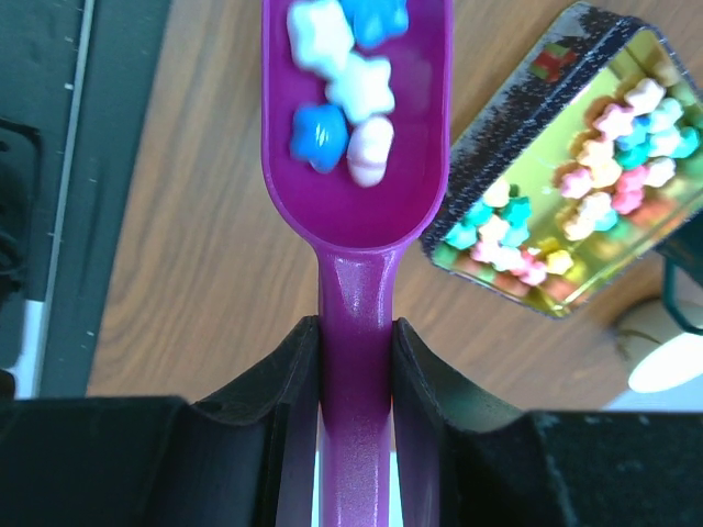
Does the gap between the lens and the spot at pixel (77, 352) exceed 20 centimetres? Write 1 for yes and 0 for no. 1
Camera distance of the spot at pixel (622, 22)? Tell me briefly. Close to 21.3 centimetres.
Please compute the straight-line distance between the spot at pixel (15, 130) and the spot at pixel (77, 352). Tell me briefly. My estimate is 19.9 centimetres.
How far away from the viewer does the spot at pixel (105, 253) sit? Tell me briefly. Somewhere near 29.2 centimetres.
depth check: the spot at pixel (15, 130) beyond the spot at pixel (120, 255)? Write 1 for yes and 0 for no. 0
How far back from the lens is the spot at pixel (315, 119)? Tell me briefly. The camera is 13.3 centimetres from the spot at pixel (315, 119).
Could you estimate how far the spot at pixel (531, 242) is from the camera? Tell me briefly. It's roughly 36.5 centimetres from the lens.
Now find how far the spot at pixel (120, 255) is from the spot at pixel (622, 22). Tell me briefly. Just about 32.3 centimetres.
